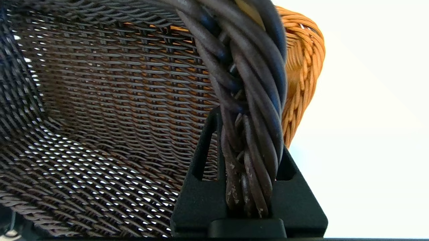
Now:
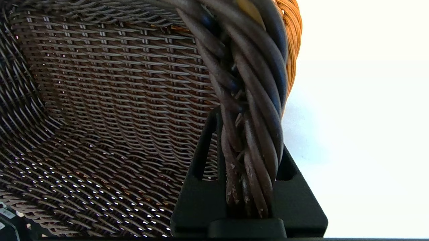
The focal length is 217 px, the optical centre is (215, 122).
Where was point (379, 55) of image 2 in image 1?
[378, 90]
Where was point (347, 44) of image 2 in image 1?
[352, 77]
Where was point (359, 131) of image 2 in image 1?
[355, 154]
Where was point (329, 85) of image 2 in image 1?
[333, 110]
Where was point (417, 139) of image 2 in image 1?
[404, 168]
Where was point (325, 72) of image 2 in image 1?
[331, 98]
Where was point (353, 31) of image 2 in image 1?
[358, 67]
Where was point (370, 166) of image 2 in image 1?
[361, 187]
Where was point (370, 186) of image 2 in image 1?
[359, 205]
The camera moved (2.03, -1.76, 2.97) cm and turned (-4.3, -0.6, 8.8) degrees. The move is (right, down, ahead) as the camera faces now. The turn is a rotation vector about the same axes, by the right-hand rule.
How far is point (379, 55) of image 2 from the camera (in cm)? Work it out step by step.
Same point in image 1: (378, 90)
Lens distortion: small
Without the rotation = (378, 90) rotated by (4.3, 0.6, -8.8) degrees = (376, 47)
Disparity in y = 47 - 55 = -8 px, too small to triangulate
Estimated depth ≈ 21.6 cm
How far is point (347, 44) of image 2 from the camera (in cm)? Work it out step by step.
Same point in image 1: (352, 77)
Lens distortion: small
Without the rotation = (352, 77) rotated by (4.3, 0.6, -8.8) degrees = (348, 38)
Disparity in y = 38 - 44 = -6 px, too small to triangulate
Estimated depth ≈ 22.2 cm
